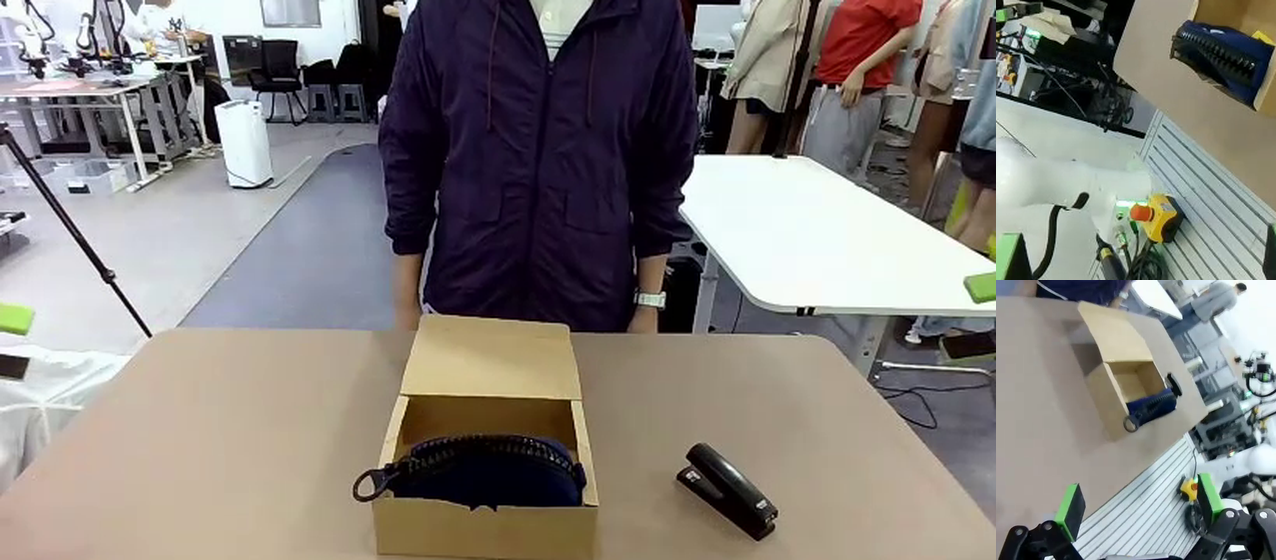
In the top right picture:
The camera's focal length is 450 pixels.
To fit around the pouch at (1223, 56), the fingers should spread 71 millimetres.
